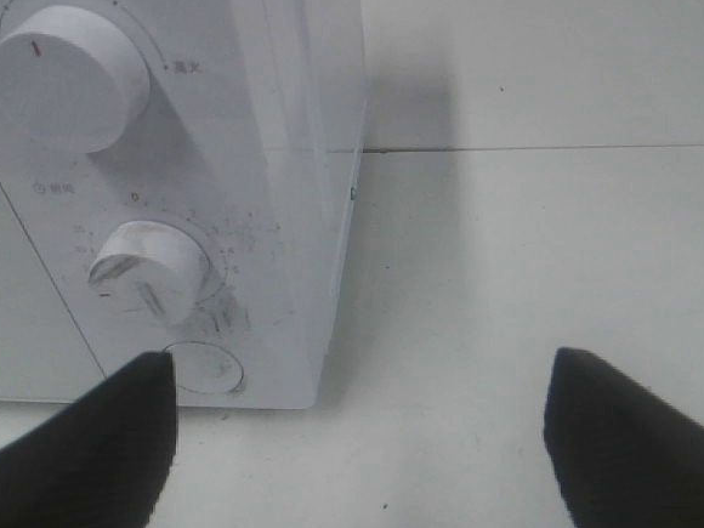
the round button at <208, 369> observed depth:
273 millimetres
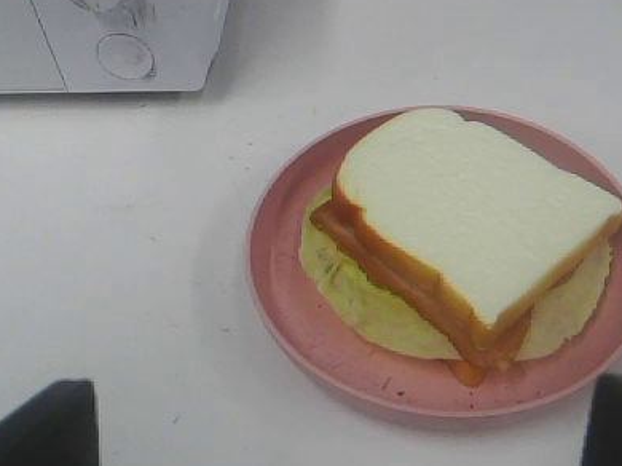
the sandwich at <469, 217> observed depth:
397 millimetres
